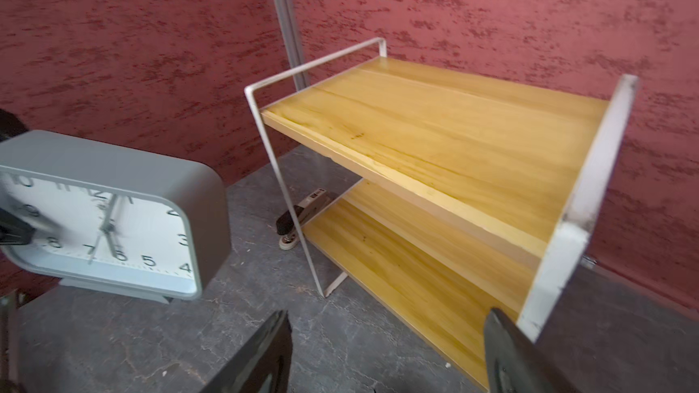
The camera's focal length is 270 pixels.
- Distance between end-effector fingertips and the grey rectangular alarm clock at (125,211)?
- 8.3 inches
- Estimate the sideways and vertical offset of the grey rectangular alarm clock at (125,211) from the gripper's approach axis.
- 7.3 inches to the left, 0.9 inches down
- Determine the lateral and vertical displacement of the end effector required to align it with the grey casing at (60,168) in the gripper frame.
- 8.3 inches to the left, 0.4 inches up
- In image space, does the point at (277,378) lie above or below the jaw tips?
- Below
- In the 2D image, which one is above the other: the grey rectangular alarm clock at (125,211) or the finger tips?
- The grey rectangular alarm clock at (125,211)
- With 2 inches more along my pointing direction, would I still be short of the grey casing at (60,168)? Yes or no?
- Yes
